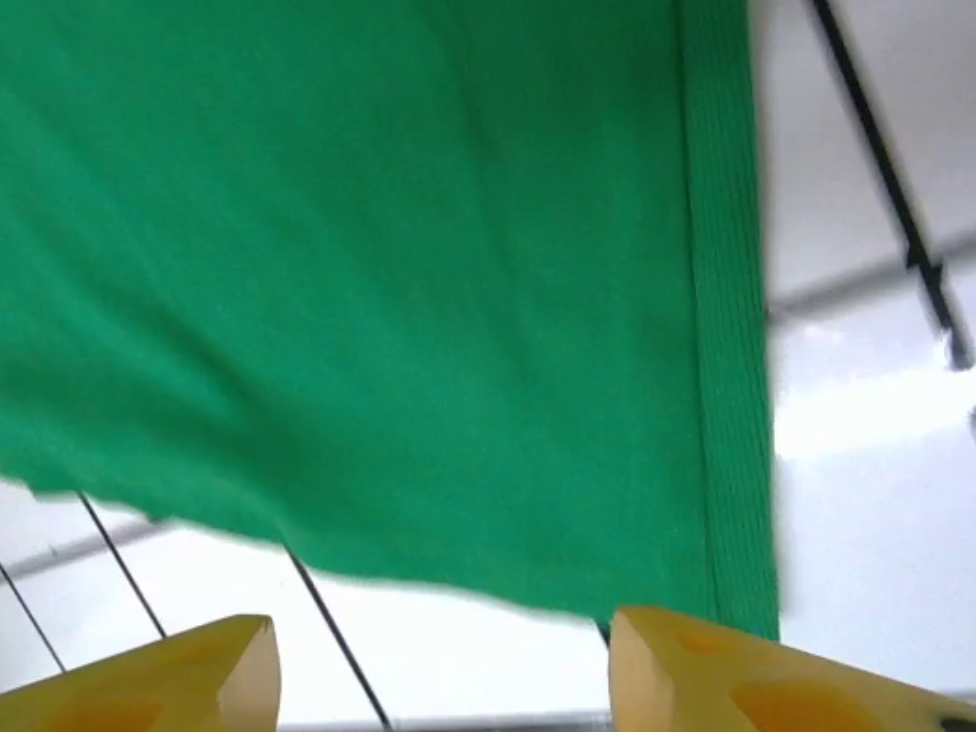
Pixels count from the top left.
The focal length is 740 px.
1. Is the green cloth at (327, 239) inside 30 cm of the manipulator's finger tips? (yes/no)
yes
